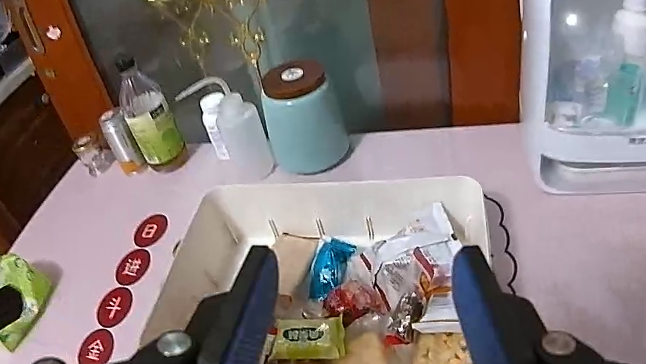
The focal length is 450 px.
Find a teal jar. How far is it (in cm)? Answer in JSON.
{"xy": [307, 131], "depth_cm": 59.9}
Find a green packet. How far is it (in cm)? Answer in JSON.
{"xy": [11, 271], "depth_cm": 47.4}
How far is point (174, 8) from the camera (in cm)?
64.5
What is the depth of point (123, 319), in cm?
47.0
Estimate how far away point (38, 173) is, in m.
1.34
